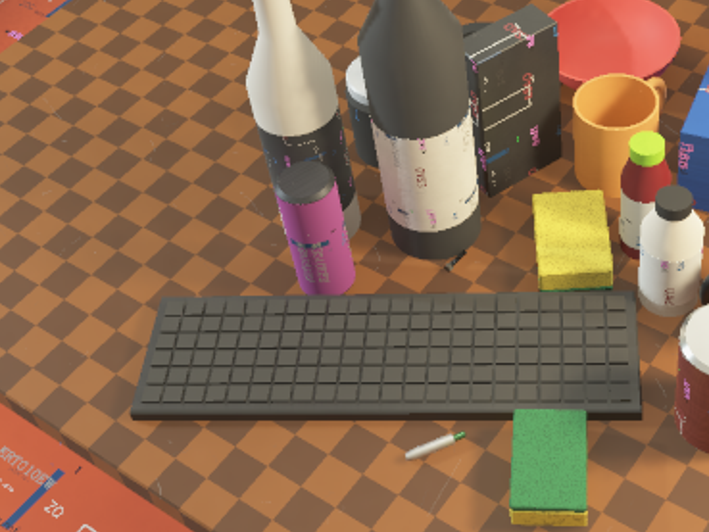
depth separation the bottle @ (294,91) to the surface at (123,507) - 81.1 centimetres
spatial distance the bottle @ (294,91) to the surface at (123,507) - 99.7 centimetres
estimated 3D distance, the surface at (540,241) to the surface at (266,465) - 31.6 centimetres
